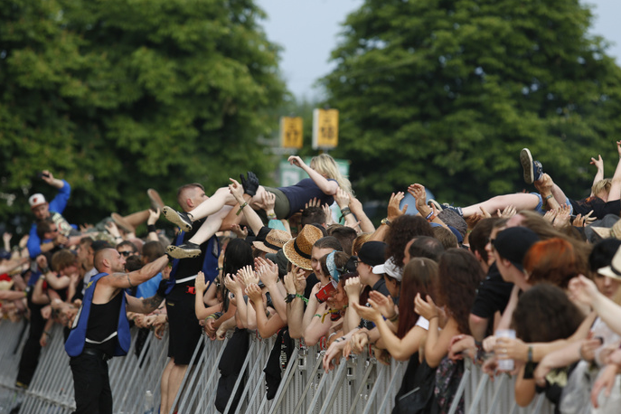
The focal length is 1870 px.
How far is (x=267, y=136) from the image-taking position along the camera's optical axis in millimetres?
60922

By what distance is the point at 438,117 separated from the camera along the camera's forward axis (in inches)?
2472

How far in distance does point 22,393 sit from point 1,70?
26.2 meters

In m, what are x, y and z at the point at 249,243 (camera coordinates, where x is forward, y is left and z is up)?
(15.65, 0.51, -0.31)

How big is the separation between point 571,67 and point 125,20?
17.1 meters

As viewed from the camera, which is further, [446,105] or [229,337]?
[446,105]

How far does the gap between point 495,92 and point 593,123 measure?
13.0 ft

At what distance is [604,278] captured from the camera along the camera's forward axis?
7.86 metres

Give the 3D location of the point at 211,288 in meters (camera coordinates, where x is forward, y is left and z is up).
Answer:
(16.80, 0.88, -0.73)

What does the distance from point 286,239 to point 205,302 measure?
1.15 metres

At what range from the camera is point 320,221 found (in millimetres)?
17078

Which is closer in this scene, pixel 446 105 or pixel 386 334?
pixel 386 334

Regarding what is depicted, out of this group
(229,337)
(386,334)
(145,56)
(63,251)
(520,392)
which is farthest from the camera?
(145,56)

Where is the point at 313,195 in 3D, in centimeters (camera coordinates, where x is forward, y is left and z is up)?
(1772, -3, 11)

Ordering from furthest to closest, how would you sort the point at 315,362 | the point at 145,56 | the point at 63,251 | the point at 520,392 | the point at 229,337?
the point at 145,56 → the point at 63,251 → the point at 229,337 → the point at 315,362 → the point at 520,392

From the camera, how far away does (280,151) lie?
3049 inches

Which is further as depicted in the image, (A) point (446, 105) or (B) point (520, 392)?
(A) point (446, 105)

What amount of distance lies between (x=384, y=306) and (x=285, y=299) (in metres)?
3.70

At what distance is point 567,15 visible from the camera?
205ft

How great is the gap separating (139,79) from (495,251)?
1787 inches

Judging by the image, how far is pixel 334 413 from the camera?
11769mm

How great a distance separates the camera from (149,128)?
54.2 meters

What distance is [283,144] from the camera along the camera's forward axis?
176ft
